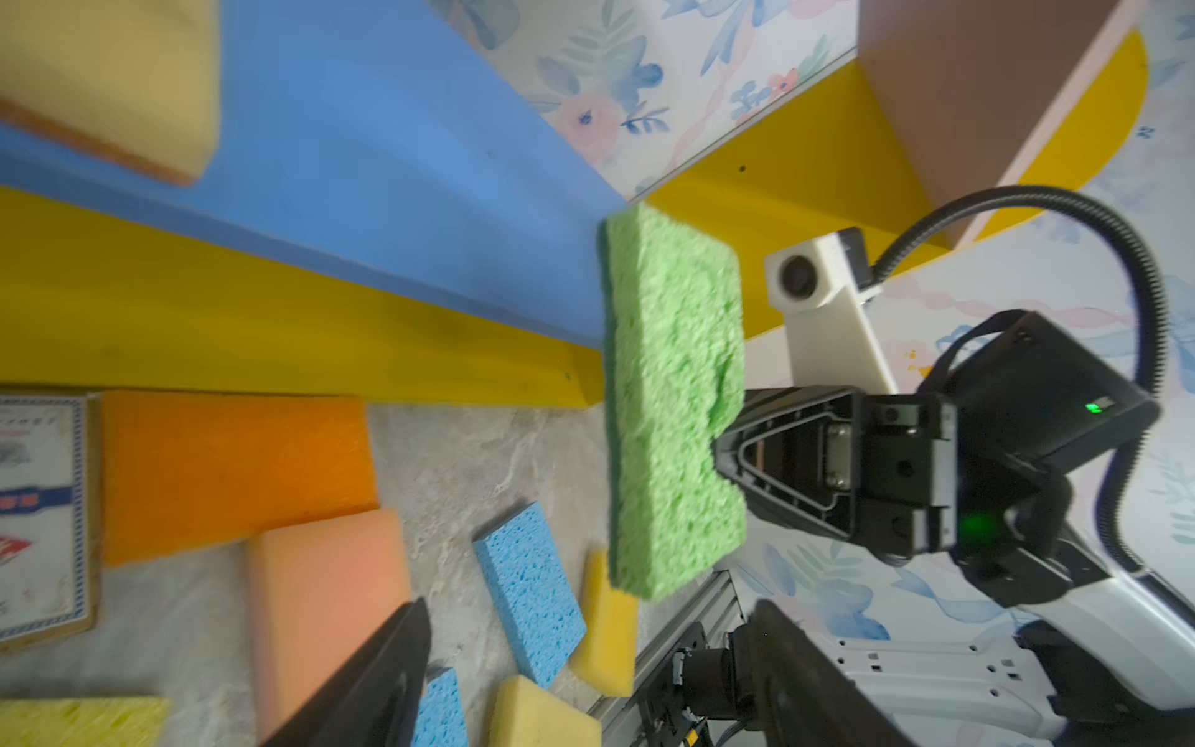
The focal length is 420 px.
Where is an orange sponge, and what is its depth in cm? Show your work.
Position in the image: (221, 468)
Opposite edges: (239, 395), (240, 539)
Apparent size = √((240 - 239)² + (539 - 395)²) = 144 px
Real size ≈ 6.8 cm
Depth = focal length · real size / apparent size = 420 · 6.8 / 144 = 19.8 cm
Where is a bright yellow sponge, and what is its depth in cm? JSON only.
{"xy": [604, 660], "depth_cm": 37.8}
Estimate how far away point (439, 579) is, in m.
0.297
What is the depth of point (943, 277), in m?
0.647
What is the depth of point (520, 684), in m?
0.294
